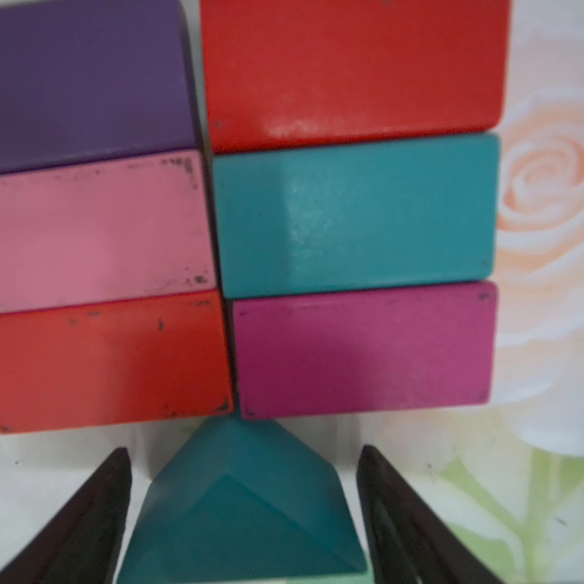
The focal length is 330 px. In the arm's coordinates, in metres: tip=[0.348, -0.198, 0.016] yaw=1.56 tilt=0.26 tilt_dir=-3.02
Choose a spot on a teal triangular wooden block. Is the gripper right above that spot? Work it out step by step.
Teal triangular wooden block: pixel (246, 509)
Going straight down, the gripper lands at: (247, 467)
Gap right in the picture ≈ 0.000 m
Gap up in the picture ≈ 0.010 m (measured in the arm's xy plane; from this camera angle, the point appears below the landing spot)
Picture right, in the arm's axes = (cos(yaw), sin(yaw)) = (cos(1.56), sin(1.56)) = (0.011, 1.000)
Picture up, in the arm's axes = (-sin(yaw), cos(yaw)) = (-1.000, 0.011)
Move = gap right × picture right + gap up × picture up = 0.000 × (0.011, 1.000) + 0.010 × (-1.000, 0.011) = (-0.010, 0.000) m
New position = tip + move = (0.348, -0.198) + (-0.010, 0.000) = (0.338, -0.198) m
Distance to move = √((-0.010)² + 0.000²) = 0.010 m
Lined up (within 0.02 m)? 0.010 < 0.02, so yes
